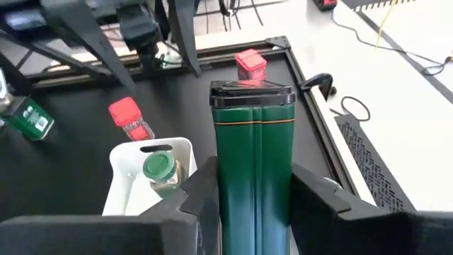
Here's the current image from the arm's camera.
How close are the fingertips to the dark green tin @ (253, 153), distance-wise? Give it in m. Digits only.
0.027
